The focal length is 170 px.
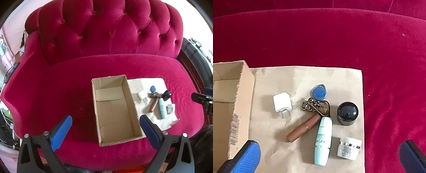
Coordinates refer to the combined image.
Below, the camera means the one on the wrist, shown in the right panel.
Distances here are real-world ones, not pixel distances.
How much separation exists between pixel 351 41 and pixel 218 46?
1.202 feet

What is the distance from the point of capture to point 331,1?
46.0 centimetres

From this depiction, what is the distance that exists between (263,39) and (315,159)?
310 millimetres

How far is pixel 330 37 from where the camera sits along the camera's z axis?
402 millimetres

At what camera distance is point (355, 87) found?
341 millimetres

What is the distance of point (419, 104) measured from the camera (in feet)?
1.06

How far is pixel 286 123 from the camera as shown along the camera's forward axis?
31.7cm

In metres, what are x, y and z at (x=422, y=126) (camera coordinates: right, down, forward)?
(0.217, 0.084, 0.306)

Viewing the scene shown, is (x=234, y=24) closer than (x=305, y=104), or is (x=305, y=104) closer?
(x=305, y=104)

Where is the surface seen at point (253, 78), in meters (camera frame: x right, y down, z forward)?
(-0.139, -0.018, 0.339)

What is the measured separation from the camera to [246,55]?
38.8cm

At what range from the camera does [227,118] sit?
31.5cm

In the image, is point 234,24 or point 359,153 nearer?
point 359,153

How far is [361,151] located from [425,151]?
0.469 ft

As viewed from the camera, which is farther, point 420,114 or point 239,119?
point 420,114

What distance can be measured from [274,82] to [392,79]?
255mm

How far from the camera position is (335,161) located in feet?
0.92
